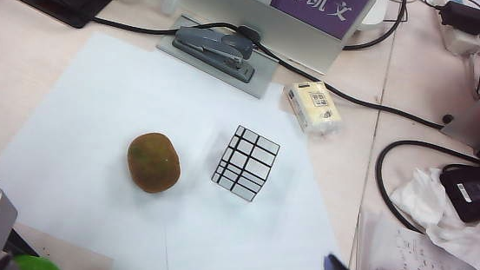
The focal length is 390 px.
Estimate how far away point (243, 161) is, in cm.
46.3
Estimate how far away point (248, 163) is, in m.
0.463
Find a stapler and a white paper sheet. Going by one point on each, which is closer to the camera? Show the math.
Stapler: pixel (226, 51), depth ≈ 59.1 cm
White paper sheet: pixel (247, 259), depth ≈ 45.7 cm
Comparison: 45.7 < 59.1
Closer to the camera: white paper sheet
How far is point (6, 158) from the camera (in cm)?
46.6
